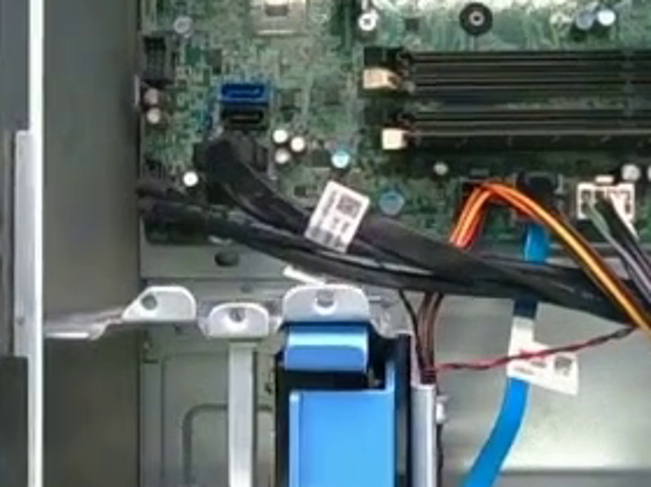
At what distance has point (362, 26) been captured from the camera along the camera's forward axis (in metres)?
0.326

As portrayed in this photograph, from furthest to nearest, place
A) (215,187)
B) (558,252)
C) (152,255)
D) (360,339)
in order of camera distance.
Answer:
(152,255) → (215,187) → (558,252) → (360,339)

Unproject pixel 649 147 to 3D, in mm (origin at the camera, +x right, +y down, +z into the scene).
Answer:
(111, -33, 313)

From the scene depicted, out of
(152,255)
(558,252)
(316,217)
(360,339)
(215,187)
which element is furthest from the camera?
(152,255)

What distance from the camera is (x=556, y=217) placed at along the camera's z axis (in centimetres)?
27.9

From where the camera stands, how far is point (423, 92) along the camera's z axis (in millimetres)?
317

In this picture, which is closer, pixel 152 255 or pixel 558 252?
pixel 558 252

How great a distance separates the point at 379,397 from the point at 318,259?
87mm

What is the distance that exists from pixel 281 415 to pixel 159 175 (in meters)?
0.153

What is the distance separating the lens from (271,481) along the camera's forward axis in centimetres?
19.6

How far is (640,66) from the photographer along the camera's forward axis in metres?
0.314

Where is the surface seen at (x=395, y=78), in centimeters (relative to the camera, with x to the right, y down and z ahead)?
(2.4, -5.6, 31.2)

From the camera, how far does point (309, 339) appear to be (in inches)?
7.32

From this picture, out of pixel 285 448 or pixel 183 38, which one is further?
pixel 183 38

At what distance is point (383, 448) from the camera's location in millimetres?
187

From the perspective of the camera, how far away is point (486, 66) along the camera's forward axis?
1.043ft

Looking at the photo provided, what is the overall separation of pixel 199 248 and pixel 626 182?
15.1 centimetres

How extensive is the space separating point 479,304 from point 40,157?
195 mm

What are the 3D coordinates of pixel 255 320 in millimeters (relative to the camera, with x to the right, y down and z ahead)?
(-14, 16, 188)

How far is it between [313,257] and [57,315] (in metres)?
0.090

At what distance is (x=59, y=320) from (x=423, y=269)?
0.109 meters

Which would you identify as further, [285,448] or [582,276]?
[582,276]

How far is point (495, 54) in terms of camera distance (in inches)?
12.50
